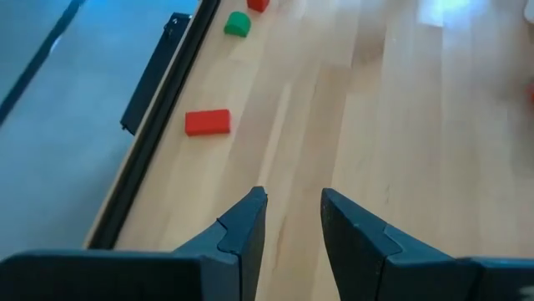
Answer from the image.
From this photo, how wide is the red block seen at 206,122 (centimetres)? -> 3.2 centimetres
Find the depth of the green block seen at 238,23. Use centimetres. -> 43.2 centimetres
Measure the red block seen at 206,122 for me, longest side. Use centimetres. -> 6.0 centimetres
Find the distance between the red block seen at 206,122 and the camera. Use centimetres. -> 37.1 centimetres
